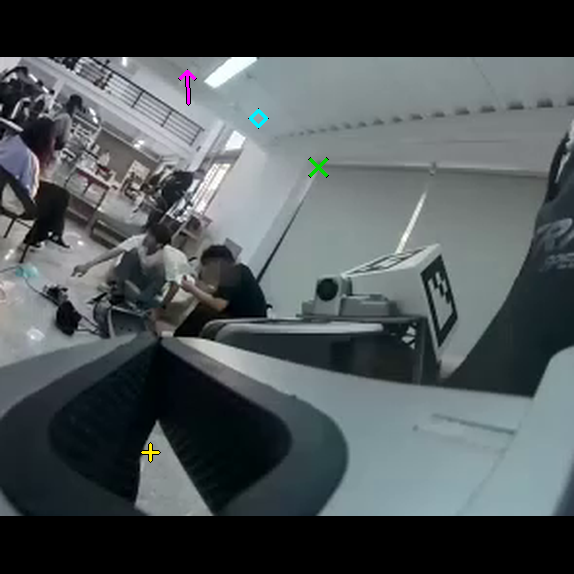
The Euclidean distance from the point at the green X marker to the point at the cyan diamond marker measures 1.3m.
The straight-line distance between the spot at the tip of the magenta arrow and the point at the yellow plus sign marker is 4.4m.
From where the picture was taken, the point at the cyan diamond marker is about 4.3m away.
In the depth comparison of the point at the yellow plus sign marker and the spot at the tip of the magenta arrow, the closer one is the point at the yellow plus sign marker.
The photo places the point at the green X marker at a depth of 4.1m.
